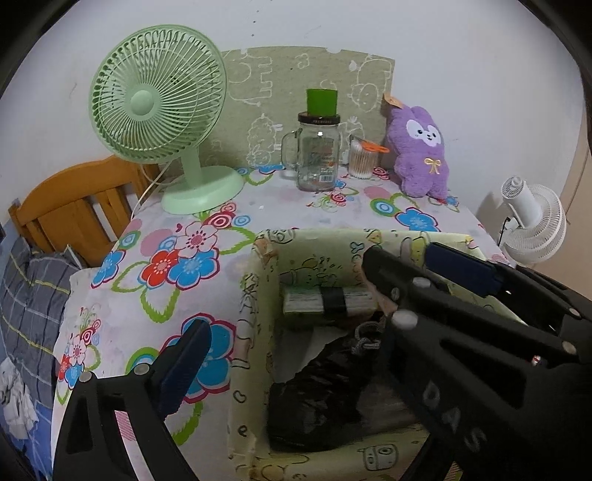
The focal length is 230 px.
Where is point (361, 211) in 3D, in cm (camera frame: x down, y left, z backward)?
(-7.8, -10.5, -36.3)

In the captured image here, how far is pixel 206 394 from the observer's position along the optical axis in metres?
0.17

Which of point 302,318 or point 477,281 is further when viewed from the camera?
point 302,318

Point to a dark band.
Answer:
[329,300]

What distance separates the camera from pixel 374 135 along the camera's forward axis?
0.46 metres

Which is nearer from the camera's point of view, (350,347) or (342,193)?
(350,347)

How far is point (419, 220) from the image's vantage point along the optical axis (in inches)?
13.82

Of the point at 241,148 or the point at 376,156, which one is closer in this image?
the point at 376,156

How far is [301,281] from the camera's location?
7.44 inches

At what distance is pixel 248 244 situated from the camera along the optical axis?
0.30 meters

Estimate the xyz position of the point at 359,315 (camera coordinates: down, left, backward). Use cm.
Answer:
(4.4, -4.7, -16.9)

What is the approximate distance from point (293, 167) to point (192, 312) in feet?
1.23

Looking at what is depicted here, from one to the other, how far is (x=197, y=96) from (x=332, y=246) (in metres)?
0.25

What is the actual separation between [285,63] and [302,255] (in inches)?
16.83

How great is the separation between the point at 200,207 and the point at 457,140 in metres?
0.66

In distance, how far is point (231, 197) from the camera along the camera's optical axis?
1.274 ft

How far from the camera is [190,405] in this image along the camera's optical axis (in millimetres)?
156

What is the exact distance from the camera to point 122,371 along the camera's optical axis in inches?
6.52
